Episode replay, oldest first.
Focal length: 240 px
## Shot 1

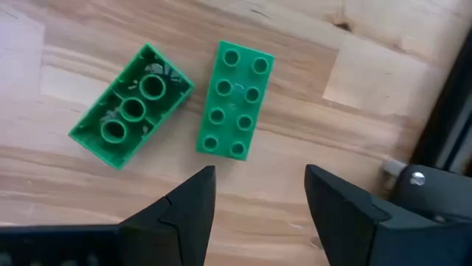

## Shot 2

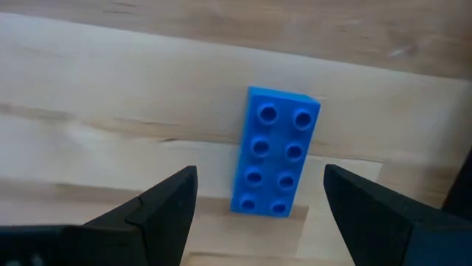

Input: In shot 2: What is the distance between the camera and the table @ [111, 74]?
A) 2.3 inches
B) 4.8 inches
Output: B
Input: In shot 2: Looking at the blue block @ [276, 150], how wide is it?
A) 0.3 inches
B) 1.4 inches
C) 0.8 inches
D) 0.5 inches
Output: B
